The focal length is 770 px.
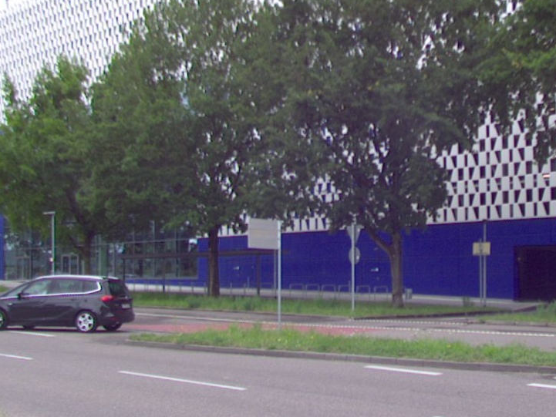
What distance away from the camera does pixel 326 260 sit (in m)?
51.1

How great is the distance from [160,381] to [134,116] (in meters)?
27.0

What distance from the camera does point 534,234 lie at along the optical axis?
135ft

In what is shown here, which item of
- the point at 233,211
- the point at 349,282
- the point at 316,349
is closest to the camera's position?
the point at 316,349

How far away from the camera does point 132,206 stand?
42.5 m

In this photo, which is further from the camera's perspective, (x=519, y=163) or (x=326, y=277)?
(x=326, y=277)

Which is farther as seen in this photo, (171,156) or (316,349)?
(171,156)

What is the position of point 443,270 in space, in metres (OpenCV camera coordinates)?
(9.87, 3.55, 44.93)

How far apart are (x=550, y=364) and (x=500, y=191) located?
31.4m

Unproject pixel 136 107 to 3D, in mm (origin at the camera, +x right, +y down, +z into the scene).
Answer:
(-7083, -4922, 39983)

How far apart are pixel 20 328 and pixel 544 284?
160 feet

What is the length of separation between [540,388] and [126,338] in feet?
44.9

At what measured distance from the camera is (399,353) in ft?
45.7

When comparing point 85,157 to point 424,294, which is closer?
point 85,157

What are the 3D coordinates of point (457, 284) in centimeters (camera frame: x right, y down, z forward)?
(1055, 431, 4424)

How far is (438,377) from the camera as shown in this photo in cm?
1163

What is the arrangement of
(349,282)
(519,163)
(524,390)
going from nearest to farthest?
(524,390)
(519,163)
(349,282)

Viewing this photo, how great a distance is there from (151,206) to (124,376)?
101 ft

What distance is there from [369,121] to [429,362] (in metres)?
17.2

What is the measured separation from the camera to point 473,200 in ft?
176

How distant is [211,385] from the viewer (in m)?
10.7

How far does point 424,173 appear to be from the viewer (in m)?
27.3

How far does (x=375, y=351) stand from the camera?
46.5 feet
